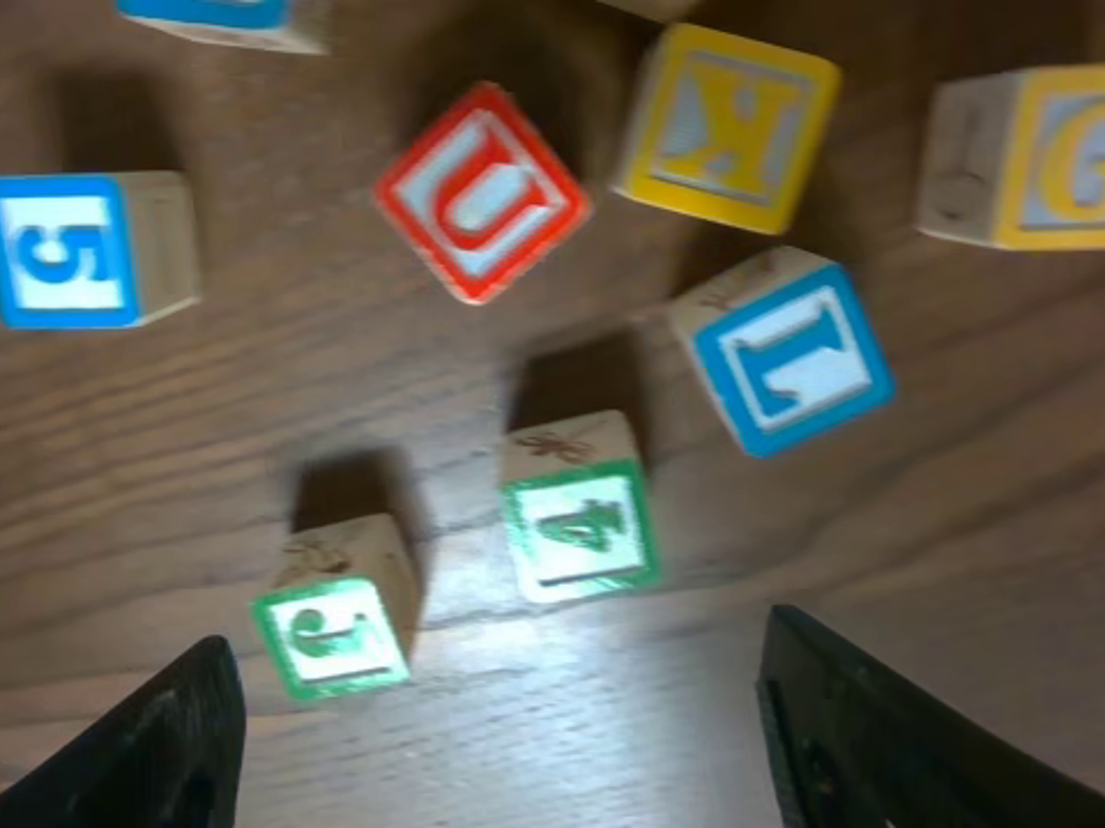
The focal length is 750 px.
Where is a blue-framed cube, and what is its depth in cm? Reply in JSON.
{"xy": [774, 323], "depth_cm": 14.2}
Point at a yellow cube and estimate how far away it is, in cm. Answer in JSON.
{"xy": [740, 93], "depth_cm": 13.0}
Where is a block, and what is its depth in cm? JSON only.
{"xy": [1062, 141], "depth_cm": 13.0}
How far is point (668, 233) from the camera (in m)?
0.167
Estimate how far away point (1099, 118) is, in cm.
12.9
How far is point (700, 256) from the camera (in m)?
0.168
